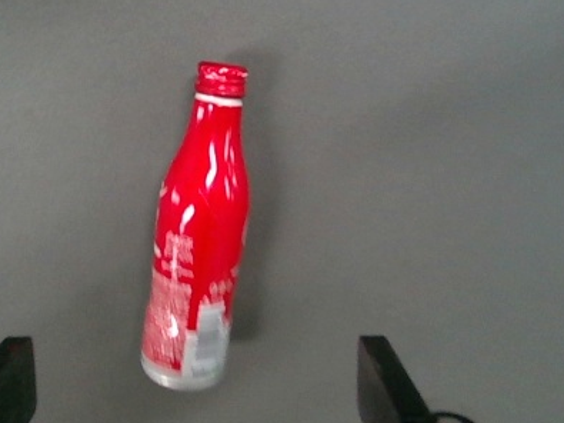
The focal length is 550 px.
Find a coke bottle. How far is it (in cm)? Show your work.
Position in the image: (196, 243)
Endpoints: (180, 389), (221, 63)
Apparent size = √((221 - 180)² + (389 - 63)²) = 329 px
Actual size ≈ 18.3 cm
Depth = focal length · actual size / apparent size = 550 · 18.3 / 329 = 30.6 cm
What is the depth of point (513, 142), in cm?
33.2
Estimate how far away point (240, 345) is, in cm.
35.7
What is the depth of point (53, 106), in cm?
33.1
